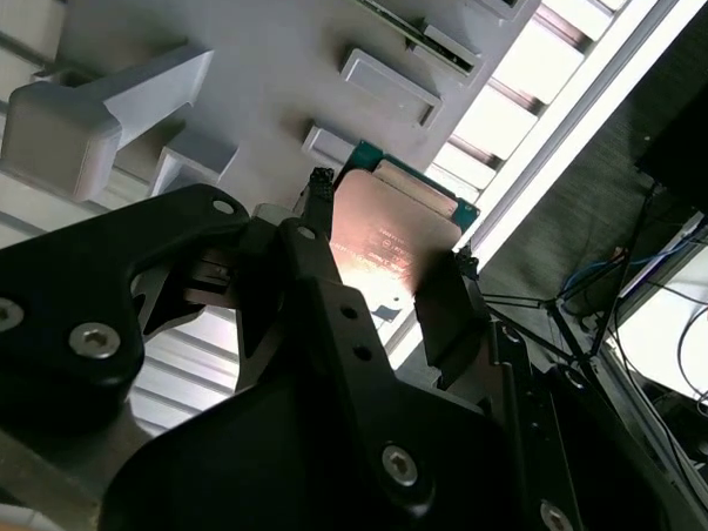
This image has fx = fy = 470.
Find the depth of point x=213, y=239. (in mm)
98 mm

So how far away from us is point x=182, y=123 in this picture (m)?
0.279 m

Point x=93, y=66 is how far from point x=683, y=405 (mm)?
1899 mm

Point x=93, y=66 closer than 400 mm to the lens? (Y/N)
Y

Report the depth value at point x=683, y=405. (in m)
1.556 m

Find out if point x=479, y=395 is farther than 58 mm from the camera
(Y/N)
Y

